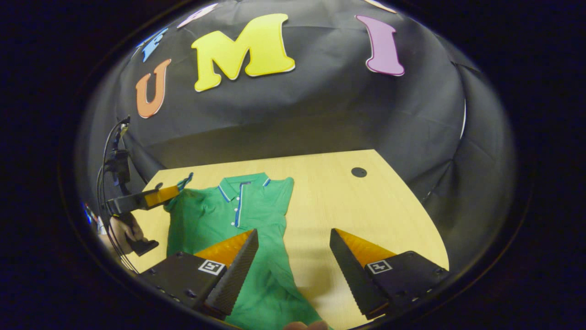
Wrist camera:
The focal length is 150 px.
**Question:** pixel <277, 246> vs pixel <303, 169>, which is further away
A. pixel <277, 246>
B. pixel <303, 169>
**Answer:** B.

**Question:** Tell me the distance between pixel <241, 132> and pixel <215, 201>.
A. 392 mm
B. 182 mm
C. 267 mm
D. 124 mm
**Answer:** C.

**Question:** What's the depth to pixel <262, 272>?
A. 124 mm
B. 71 mm
C. 217 mm
**Answer:** C.

